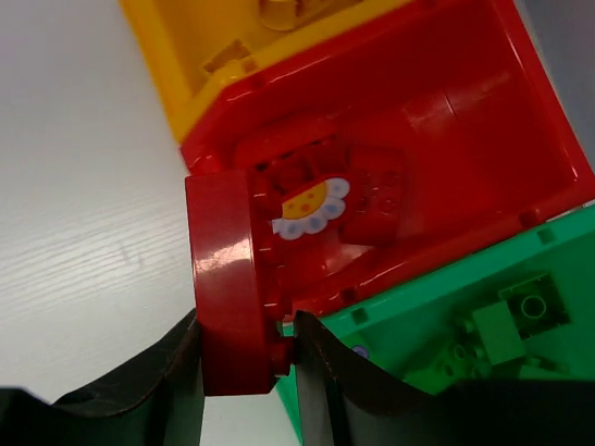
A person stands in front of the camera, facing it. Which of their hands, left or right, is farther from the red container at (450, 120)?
right
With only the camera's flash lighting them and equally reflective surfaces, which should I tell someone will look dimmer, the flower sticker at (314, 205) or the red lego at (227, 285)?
the flower sticker
